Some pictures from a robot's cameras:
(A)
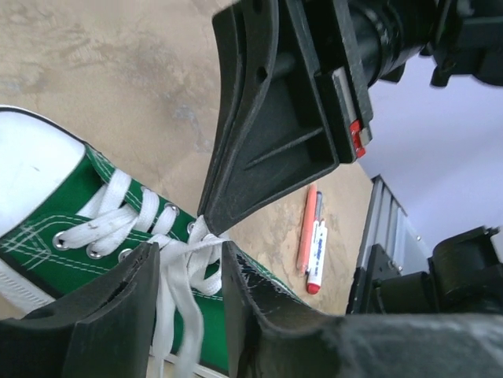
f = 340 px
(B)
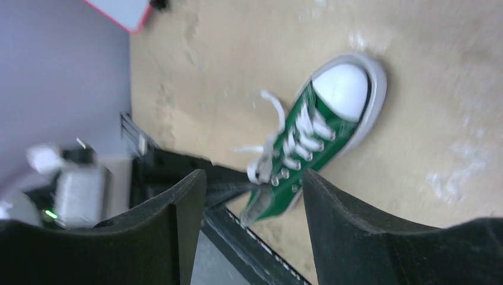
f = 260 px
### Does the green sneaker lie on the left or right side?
Right.

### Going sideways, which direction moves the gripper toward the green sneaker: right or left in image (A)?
Left.

